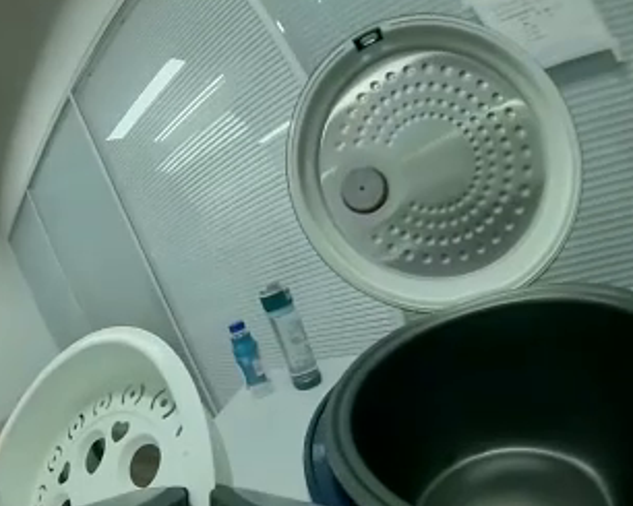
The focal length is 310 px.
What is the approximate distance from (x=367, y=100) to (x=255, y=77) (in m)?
0.868

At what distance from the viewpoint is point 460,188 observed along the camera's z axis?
27.3cm

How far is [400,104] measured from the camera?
27.4cm

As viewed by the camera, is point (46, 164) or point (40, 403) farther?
point (46, 164)

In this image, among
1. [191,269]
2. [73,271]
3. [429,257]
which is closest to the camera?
[429,257]

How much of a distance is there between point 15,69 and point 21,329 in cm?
259.6

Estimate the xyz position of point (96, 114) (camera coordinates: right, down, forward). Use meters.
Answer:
(-1.002, -0.759, 1.293)

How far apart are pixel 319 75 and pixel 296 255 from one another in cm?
86.1

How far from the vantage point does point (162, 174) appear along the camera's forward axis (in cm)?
124.9

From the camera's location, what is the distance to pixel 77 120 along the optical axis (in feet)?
4.321

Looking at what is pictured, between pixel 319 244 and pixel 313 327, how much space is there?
35.76 inches

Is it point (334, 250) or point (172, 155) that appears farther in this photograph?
point (172, 155)

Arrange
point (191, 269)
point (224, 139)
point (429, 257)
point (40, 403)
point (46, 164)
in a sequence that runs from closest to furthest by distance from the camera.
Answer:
point (40, 403)
point (429, 257)
point (224, 139)
point (191, 269)
point (46, 164)

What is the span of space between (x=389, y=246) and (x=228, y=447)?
1.625 ft

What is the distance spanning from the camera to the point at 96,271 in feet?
5.481

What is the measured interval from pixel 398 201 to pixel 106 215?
1669 millimetres

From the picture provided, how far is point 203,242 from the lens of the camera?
4.157 feet

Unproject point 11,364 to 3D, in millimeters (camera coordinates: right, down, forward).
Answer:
(-3079, 1019, 2049)

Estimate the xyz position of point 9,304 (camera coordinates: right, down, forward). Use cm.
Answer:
(-319.2, 37.2, 224.5)

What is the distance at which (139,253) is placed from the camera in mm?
1437

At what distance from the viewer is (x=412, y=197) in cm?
28.1

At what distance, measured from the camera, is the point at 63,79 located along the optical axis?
1284mm
